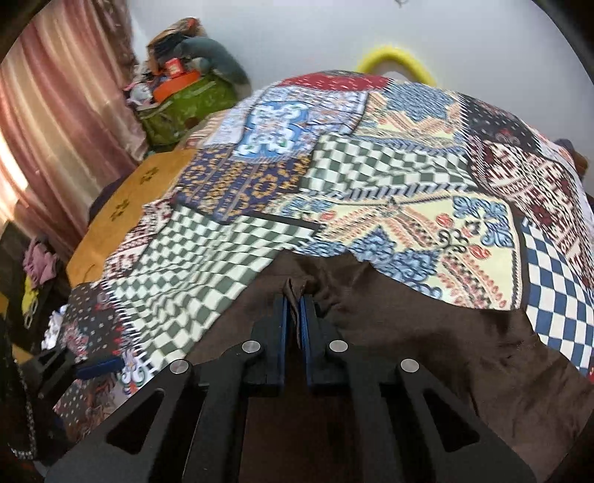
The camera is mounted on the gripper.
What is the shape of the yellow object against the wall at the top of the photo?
The visible part of the yellow object forms a curved arch.
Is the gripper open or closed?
Nearly closed
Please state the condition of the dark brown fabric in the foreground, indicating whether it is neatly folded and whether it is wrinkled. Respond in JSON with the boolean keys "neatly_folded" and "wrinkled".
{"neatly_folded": false, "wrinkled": true}
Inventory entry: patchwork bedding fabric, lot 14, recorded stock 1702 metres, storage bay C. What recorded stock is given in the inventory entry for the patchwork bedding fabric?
The recorded stock is 1702 metres.
Give an estimate of the distance between point column 202, row 60 and the spot near column 126, row 208.
107.0 cm.
How far does the green bag near column 182, row 108 lie from the point of view of this shot?
101.9 cm.
Which one is less deep in the scene, the spot near column 126, row 208 or point column 213, row 234?
Point column 213, row 234.
